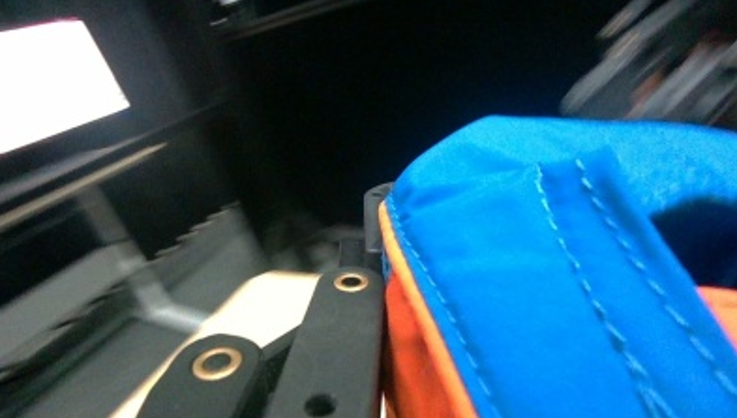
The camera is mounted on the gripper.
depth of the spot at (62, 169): 1.11 m.
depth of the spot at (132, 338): 1.69 m.
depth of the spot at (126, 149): 1.19 m.
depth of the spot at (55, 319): 1.47 m.
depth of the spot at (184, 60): 1.33 m.
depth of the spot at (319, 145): 1.51 m.
